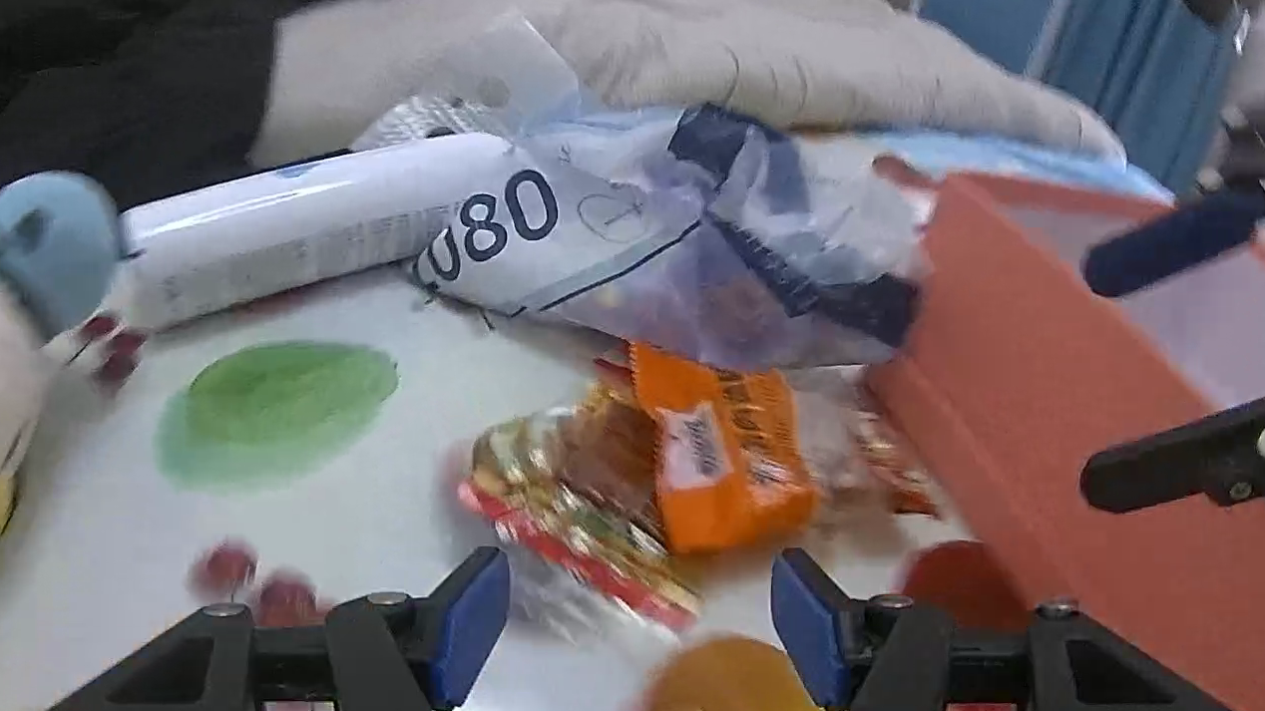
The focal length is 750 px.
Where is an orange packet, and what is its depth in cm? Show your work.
Location: (734, 482)
Opposite edges: (659, 451), (795, 422)
Size in pixels = sqrt((795 - 659)^2 + (451 - 422)^2) = 139 px
Real size: about 5.0 cm
Depth = focal length * real size / size in pixels = 750 * 5.0 / 139 = 27.0 cm
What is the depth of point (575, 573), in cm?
24.4
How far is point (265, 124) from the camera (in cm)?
38.9
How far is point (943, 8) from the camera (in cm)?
155.2
